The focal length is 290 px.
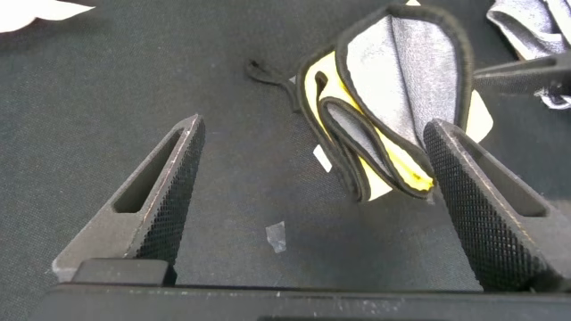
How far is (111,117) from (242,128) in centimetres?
11.3

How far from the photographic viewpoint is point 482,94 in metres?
0.297

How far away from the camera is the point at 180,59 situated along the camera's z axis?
26.1cm

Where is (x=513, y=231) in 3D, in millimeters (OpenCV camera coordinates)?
(62, 19, 75)

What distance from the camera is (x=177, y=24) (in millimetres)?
264

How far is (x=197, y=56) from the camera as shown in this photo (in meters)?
0.263

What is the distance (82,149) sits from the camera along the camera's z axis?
0.244 meters

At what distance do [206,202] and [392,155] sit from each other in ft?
0.527

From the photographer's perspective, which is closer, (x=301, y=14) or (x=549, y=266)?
(x=549, y=266)

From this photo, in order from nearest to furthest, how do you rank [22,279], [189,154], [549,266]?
[549,266] → [189,154] → [22,279]

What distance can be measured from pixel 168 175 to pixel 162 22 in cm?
22.3

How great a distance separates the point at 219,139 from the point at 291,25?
13.0 cm

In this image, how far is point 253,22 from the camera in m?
0.272

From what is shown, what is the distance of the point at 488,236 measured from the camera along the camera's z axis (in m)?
0.085

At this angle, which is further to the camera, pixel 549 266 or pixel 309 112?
pixel 309 112

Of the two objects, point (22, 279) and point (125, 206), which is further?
point (22, 279)

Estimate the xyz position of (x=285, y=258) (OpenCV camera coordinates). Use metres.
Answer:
(0.005, 0.089, 0.260)

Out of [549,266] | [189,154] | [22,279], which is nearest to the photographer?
[549,266]

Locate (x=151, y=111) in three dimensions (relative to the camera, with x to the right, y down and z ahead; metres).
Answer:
(-0.114, -0.042, 0.254)

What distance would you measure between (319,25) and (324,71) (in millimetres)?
61

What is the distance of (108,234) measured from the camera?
0.246 feet

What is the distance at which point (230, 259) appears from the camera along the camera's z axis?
0.833 ft

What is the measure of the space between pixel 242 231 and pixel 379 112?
6.07 inches
